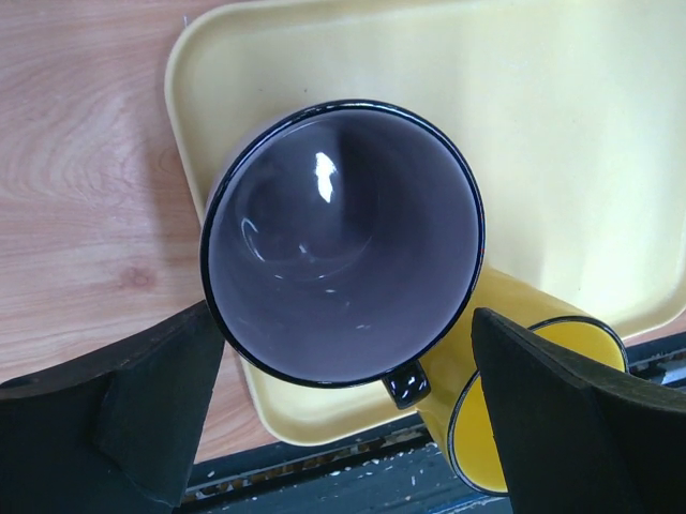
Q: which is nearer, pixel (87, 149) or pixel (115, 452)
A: The nearer one is pixel (115, 452).
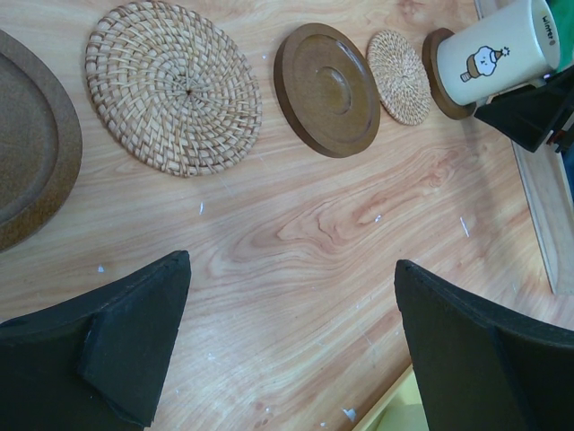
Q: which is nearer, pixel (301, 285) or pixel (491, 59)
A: The nearer one is pixel (301, 285).
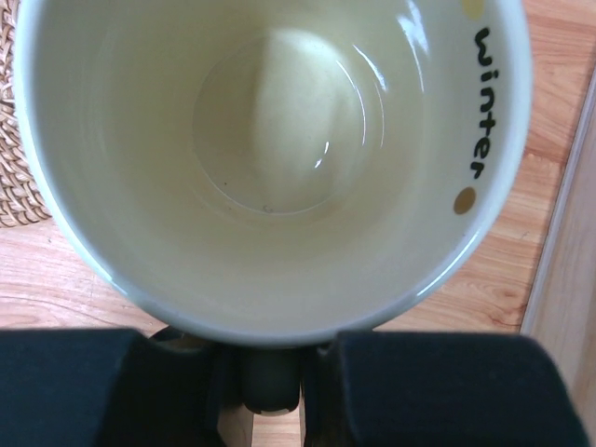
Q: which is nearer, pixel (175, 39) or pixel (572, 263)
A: The nearer one is pixel (175, 39).
